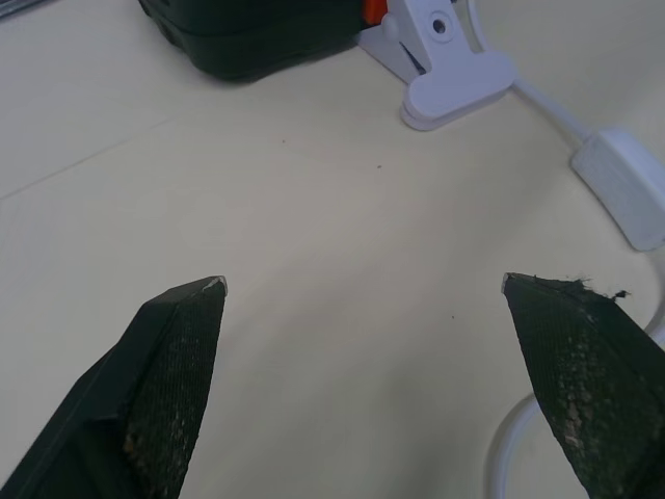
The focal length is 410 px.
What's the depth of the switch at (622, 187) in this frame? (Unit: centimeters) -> 20.0 cm
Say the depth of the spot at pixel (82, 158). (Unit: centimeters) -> 22.2 cm
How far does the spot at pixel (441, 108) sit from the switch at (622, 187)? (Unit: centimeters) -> 9.9 cm
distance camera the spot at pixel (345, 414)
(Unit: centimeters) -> 14.4 cm
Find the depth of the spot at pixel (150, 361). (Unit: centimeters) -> 6.3 cm
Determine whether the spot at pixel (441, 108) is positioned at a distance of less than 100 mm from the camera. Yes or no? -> No
